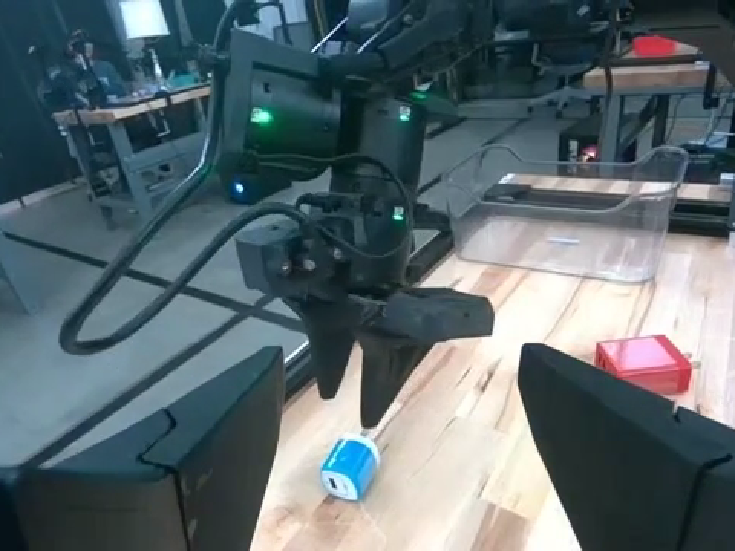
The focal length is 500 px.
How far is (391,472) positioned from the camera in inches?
14.44

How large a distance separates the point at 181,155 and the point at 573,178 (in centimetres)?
372.6

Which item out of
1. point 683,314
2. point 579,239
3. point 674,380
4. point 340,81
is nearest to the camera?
point 340,81

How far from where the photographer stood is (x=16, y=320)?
2773 mm

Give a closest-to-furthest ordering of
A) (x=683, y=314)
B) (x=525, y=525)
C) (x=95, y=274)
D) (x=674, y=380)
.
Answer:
(x=525, y=525)
(x=674, y=380)
(x=683, y=314)
(x=95, y=274)

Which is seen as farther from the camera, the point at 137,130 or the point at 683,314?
the point at 137,130

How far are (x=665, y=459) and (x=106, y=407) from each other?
2259mm

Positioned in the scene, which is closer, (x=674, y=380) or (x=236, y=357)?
(x=674, y=380)

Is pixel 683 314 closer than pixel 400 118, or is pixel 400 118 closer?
pixel 400 118

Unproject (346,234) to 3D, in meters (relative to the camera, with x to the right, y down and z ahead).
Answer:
(-0.012, -0.024, 0.291)

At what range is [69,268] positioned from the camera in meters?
3.388

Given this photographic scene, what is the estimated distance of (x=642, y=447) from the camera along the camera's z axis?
67 mm

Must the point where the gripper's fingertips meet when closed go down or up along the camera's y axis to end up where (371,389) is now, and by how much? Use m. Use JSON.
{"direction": "down", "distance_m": 0.052}

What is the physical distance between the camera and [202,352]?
7.335ft

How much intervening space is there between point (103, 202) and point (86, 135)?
23.25 inches

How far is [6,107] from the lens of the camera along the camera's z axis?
162.27 inches

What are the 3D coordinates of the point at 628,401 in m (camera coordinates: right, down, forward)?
(0.040, 0.019, 0.075)

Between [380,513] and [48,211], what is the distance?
18.008 ft

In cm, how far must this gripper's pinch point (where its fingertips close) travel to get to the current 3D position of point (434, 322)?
14.7

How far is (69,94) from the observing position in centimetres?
365.3

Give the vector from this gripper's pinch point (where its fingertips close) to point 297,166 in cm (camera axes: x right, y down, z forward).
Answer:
(-5.0, -8.4, 18.0)

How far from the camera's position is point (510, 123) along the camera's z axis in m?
4.818

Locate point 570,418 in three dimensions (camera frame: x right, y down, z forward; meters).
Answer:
(0.035, 0.025, 0.084)

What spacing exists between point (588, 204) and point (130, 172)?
3579mm

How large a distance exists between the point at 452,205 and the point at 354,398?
0.297 meters

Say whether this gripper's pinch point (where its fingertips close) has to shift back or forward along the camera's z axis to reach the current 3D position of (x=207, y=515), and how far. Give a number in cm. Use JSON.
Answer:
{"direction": "back", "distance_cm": 4.4}

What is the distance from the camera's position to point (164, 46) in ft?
12.156
